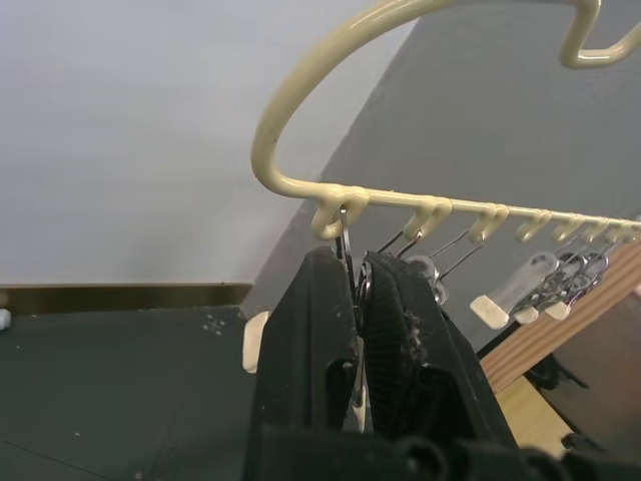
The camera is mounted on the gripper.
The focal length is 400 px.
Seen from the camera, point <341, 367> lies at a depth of 6.3 centimeters.
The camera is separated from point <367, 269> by 8.9 centimeters.
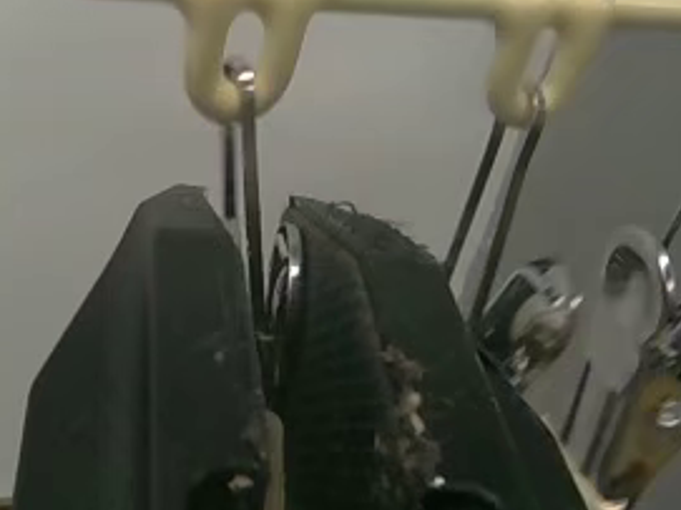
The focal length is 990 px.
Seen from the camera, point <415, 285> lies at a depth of 8.0 centimeters.
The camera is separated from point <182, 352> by 7.1 centimeters.
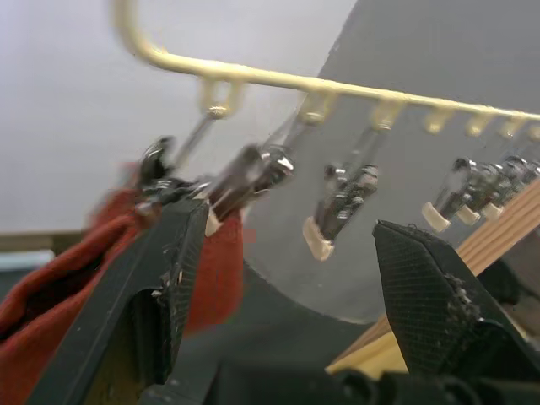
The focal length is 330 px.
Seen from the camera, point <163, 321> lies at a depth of 6.6 centimeters.
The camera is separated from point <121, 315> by 5.9 centimeters.
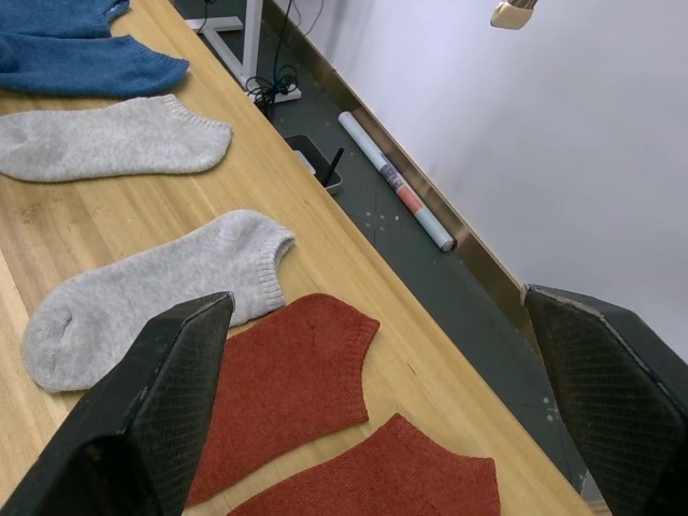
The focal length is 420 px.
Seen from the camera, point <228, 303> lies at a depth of 10.1 centimeters.
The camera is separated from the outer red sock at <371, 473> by 22.7 centimeters.
